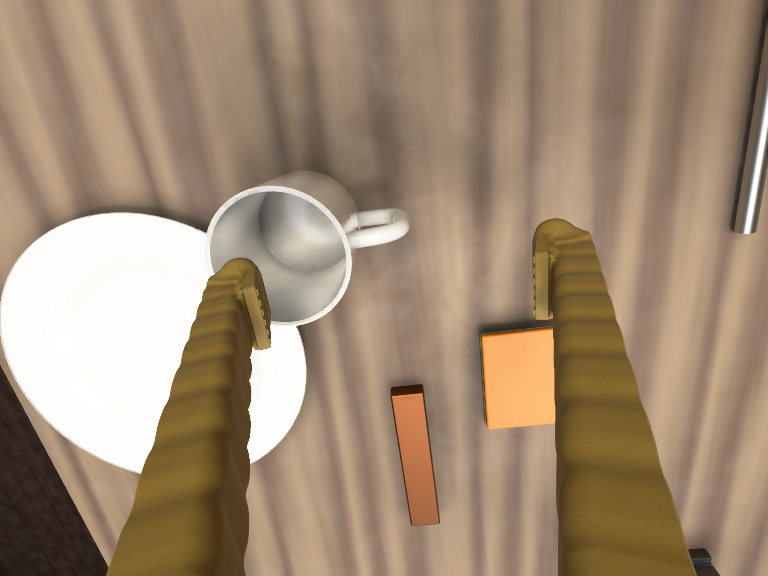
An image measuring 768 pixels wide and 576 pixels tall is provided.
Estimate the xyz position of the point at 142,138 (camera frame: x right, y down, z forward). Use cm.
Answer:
(-17.9, -11.1, 32.0)

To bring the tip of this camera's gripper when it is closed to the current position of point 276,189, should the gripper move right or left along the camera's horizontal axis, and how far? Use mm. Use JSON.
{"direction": "left", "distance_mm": 65}

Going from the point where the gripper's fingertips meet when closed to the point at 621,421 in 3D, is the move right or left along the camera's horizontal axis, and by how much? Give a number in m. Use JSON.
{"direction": "right", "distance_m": 0.042}

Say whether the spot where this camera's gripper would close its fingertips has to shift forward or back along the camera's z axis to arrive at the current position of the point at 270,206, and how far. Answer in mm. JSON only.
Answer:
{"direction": "forward", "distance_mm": 97}

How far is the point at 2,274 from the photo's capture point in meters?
0.364

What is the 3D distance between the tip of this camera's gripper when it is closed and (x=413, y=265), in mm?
119

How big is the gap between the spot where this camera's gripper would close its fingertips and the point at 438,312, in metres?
0.141

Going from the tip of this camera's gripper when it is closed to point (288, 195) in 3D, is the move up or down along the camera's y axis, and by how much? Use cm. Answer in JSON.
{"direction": "up", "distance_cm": 6.2}

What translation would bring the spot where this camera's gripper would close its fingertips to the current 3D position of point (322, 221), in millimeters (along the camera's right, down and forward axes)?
(-54, -44, 100)

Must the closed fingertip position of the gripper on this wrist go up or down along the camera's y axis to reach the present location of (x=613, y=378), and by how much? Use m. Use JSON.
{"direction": "down", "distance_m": 0.029}

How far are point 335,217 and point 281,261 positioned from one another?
0.392ft

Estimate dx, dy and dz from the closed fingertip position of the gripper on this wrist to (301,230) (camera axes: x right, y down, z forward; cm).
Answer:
(-7.1, -3.7, 10.3)

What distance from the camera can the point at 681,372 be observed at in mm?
381

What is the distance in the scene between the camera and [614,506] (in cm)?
7.1

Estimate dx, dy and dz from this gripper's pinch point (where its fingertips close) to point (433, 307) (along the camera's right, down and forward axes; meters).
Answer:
(0.035, 0.024, 0.131)

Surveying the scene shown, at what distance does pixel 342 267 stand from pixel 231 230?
81mm

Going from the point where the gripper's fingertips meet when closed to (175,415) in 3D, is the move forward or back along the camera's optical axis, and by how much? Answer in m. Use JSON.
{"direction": "back", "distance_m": 0.121}

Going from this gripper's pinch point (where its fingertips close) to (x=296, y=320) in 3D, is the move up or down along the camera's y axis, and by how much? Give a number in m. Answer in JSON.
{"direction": "down", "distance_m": 0.028}

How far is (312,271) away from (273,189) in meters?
0.119

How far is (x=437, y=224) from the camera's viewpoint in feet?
1.108
